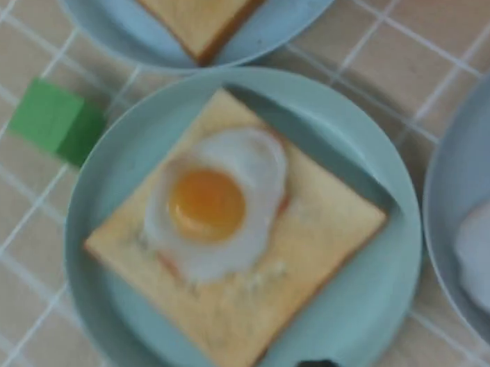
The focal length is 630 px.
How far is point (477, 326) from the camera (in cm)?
29.5
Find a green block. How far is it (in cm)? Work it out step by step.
Location: (58, 121)
Endpoints: (20, 102), (96, 141)
Size in pixels = sqrt((96 - 20)**2 + (141 - 102)**2) = 85 px
Physical size ~ 4.7 cm
Depth = focal length * physical size / size in pixels = 630 * 4.7 / 85 = 34.8 cm
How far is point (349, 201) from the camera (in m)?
0.312
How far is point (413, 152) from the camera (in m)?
0.325
